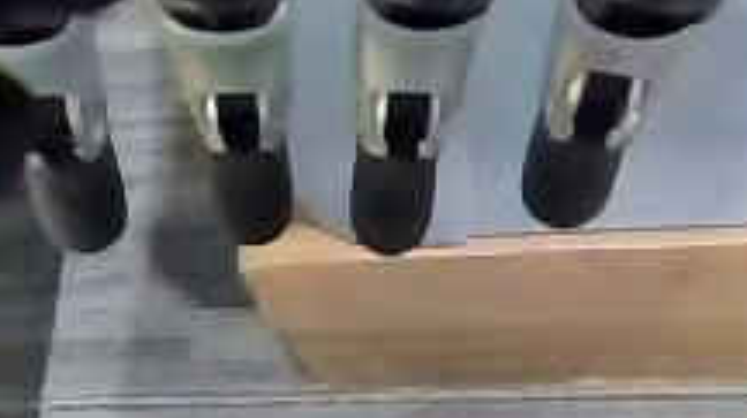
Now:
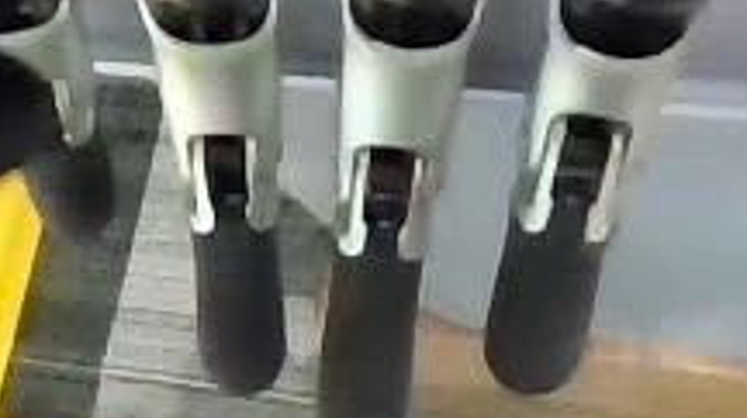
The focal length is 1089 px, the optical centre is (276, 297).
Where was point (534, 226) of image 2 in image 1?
moved
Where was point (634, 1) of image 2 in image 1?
on the gripper
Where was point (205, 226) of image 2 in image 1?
moved
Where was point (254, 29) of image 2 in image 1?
on the gripper
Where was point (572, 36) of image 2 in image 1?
on the gripper
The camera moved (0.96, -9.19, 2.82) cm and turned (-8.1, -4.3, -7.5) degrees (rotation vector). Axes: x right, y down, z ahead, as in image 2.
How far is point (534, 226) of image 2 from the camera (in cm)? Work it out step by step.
Same point in image 1: it moved, so can't triangulate
Estimated depth ≈ 15.0 cm
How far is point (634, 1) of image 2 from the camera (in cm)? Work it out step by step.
Same point in image 1: it moves with the camera, so can't triangulate
Estimated depth ≈ 11.9 cm
